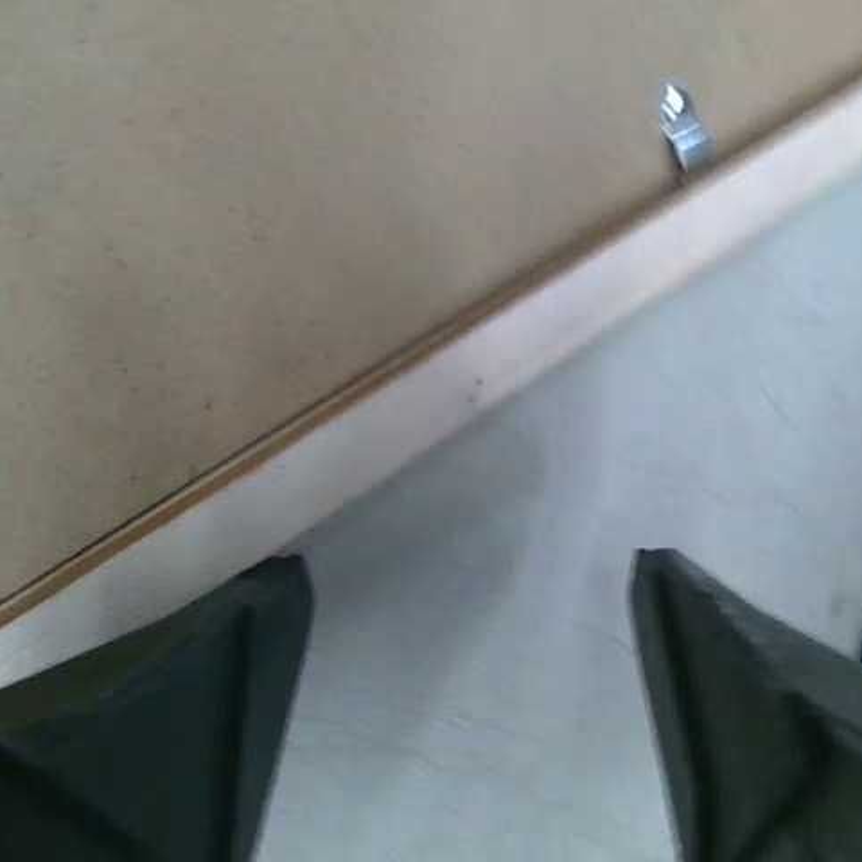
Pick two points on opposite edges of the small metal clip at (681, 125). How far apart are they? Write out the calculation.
Physical span ≈ 1.6 cm
Edges: (664, 91), (701, 164)
Span in pixels = sqrt((701 - 664)^2 + (164 - 91)^2) = 82 px
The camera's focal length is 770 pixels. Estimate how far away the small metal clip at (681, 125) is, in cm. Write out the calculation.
Depth = focal length * physical span / span in pixels = 770 * 1.6 / 82 = 15.0 cm
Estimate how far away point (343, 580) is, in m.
0.151
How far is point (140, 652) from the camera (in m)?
0.093
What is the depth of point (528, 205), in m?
0.143
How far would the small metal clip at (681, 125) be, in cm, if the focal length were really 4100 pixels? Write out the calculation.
Depth = focal length * physical span / span in pixels = 4100 * 1.6 / 82 = 80.0 cm
